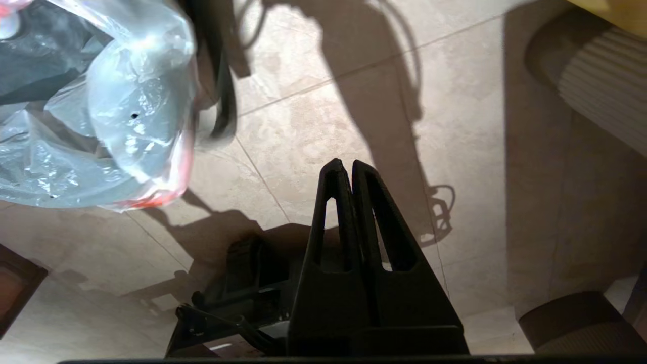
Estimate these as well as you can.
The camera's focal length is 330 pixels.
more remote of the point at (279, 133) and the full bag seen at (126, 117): point at (279, 133)
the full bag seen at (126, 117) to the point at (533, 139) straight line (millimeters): 696
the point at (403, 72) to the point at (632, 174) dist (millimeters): 615
